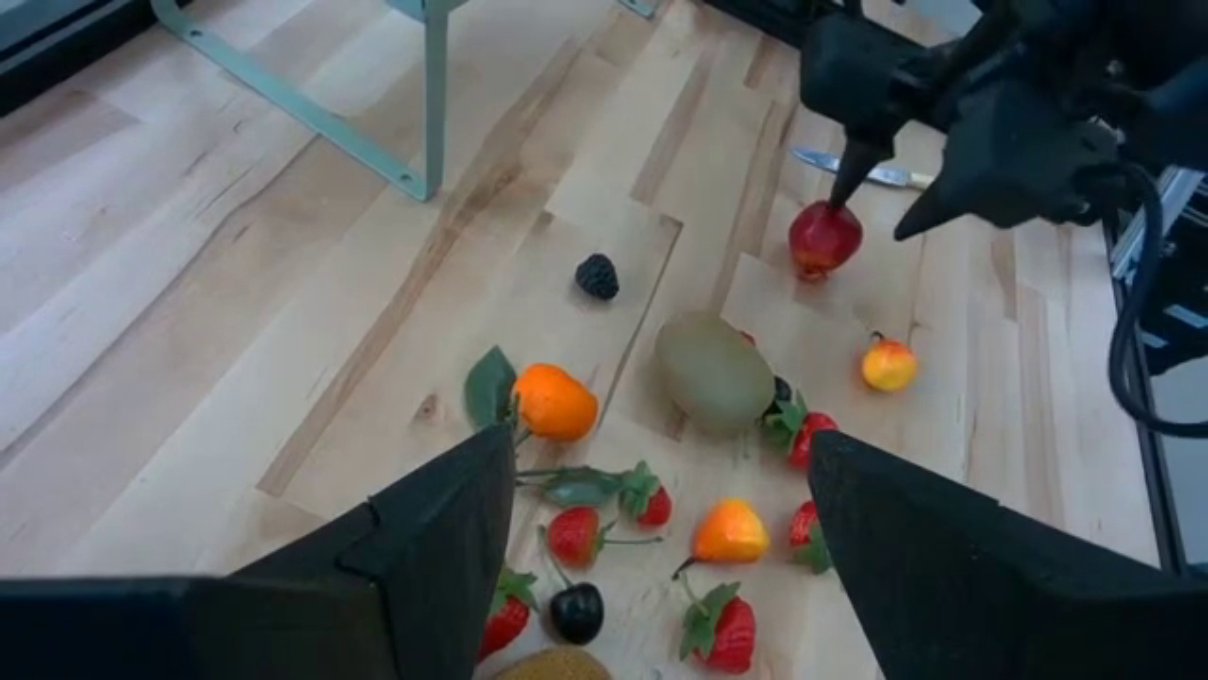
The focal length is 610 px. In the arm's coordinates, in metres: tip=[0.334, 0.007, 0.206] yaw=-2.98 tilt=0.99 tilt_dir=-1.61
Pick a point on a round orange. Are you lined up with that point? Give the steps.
Round orange: pixel (559, 407)
Going straight down, the gripper lands at: (510, 632)
Gap right in the picture ≈ 0.011 m
Gap up in the picture ≈ 0.094 m
Picture right, in the arm's axes = (cos(yaw), sin(yaw)) = (cos(-2.98), sin(-2.98)) = (-0.987, -0.161)
Picture up, in the arm's axes = (-sin(yaw), cos(yaw)) = (0.161, -0.987)
Move = gap right · picture right + gap up · picture up = 0.011 · (-0.987, -0.161) + 0.094 · (0.161, -0.987) = (0.004, -0.095) m
Goal = tip + move = (0.334, 0.007) + (0.004, -0.095) = (0.338, -0.088) m
Distance to move = √(0.004² + (-0.095)²) = 0.095 m
Lined up (within 0.02 m)? 0.095 ≥ 0.02, so no
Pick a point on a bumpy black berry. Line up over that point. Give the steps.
Bumpy black berry: pixel (597, 272)
Going straight down, the gripper lands at: (510, 632)
Gap right in the picture ≈ 0.032 m
Gap up in the picture ≈ 0.192 m
Picture right, in the arm's axes = (cos(yaw), sin(yaw)) = (cos(-2.98), sin(-2.98)) = (-0.987, -0.161)
Picture up, in the arm's axes = (-sin(yaw), cos(yaw)) = (0.161, -0.987)
Move = gap right · picture right + gap up · picture up = 0.032 · (-0.987, -0.161) + 0.192 · (0.161, -0.987) = (-0.001, -0.195) m
Goal = tip + move = (0.334, 0.007) + (-0.001, -0.195) = (0.333, -0.188) m
Distance to move = √((-0.001)² + (-0.195)²) = 0.195 m
Lined up before the move (within 0.02 m)? 0.195 ≥ 0.02, so no
